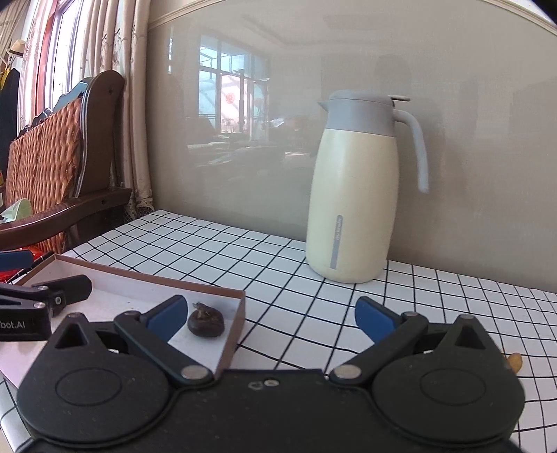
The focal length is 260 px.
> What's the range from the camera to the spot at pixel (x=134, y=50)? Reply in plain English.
That's 49.3 centimeters.
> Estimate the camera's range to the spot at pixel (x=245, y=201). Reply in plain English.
Roughly 57.0 centimeters from the viewpoint.
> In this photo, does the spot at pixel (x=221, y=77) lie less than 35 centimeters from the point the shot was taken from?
no
